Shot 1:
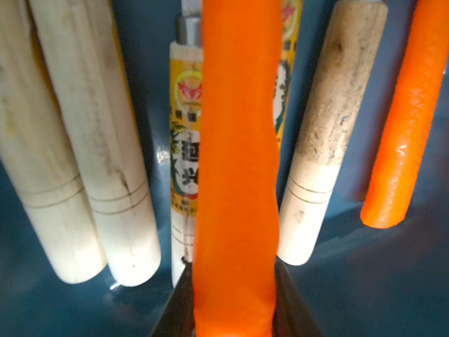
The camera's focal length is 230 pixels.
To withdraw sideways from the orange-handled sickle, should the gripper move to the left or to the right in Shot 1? Left
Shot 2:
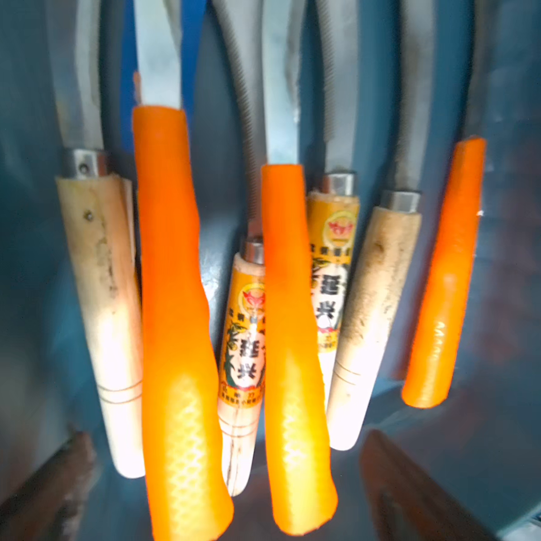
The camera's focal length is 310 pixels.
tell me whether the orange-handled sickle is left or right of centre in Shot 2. Left
